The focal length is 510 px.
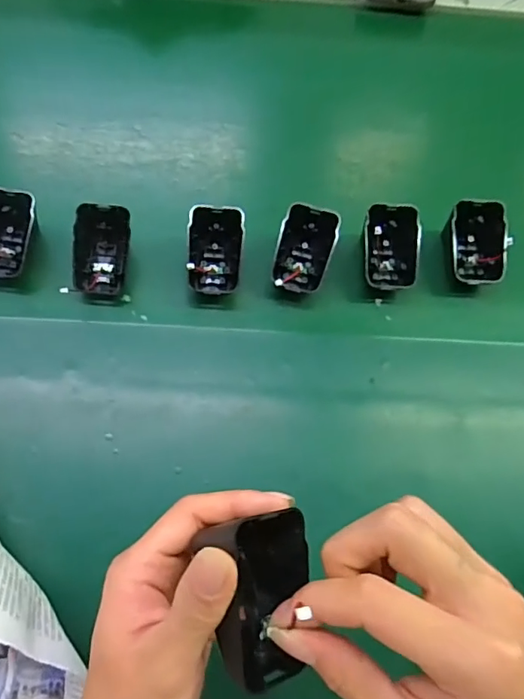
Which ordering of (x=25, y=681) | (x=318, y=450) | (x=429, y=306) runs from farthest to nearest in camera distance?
1. (x=429, y=306)
2. (x=318, y=450)
3. (x=25, y=681)

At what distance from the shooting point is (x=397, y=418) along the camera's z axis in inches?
16.56

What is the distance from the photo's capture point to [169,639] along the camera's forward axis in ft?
0.621

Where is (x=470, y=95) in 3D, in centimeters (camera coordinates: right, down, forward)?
(30.0, -36.5, 83.9)

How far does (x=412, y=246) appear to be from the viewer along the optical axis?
17.86 inches

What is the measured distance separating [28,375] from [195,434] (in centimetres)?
14.0

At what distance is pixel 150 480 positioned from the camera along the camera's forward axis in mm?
369

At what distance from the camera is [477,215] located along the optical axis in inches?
18.22

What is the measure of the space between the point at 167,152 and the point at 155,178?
0.109 ft

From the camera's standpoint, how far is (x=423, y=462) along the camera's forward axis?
415 millimetres

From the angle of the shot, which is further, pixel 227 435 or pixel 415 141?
pixel 415 141

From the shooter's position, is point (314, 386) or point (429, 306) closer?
point (314, 386)

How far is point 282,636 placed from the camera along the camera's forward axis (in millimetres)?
197

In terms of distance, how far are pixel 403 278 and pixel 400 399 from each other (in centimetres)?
10.4

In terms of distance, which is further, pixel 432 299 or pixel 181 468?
pixel 432 299

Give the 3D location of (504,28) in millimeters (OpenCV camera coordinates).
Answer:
(273, -362, 670)

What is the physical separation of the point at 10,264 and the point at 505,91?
2.480ft

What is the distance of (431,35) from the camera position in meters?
0.666

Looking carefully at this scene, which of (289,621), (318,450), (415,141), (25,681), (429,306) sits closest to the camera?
(289,621)

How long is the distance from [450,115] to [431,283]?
514 mm

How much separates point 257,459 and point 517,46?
2.120 ft

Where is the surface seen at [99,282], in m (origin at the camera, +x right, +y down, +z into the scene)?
(-0.136, -0.053, 0.421)

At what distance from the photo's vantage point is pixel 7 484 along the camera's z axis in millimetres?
351
